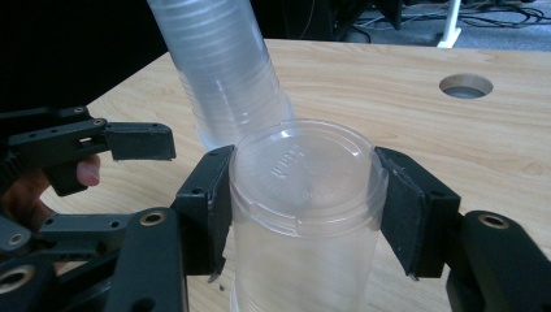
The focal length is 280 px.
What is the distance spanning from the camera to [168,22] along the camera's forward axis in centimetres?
14.3

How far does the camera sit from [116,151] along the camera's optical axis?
0.179 metres

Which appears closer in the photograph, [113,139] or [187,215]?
[187,215]

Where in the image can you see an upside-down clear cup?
(306,195)

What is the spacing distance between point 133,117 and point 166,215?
1.372ft

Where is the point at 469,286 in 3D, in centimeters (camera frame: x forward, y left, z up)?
(6.3, -4.4, -2.9)

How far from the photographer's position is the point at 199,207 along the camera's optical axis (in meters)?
0.070

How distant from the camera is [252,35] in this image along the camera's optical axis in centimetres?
15.7

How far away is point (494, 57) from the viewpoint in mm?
333

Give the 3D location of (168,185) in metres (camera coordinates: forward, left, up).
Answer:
(0.306, 0.116, -0.032)

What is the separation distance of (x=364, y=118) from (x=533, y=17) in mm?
1802

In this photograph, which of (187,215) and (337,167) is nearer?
(187,215)

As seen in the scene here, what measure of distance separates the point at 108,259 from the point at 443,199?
0.266ft

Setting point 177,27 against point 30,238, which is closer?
point 30,238

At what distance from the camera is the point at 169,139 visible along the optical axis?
181mm

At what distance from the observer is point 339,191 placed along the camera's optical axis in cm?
8.6

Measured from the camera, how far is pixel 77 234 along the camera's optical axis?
0.096 meters

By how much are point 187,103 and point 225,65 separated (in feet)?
0.960
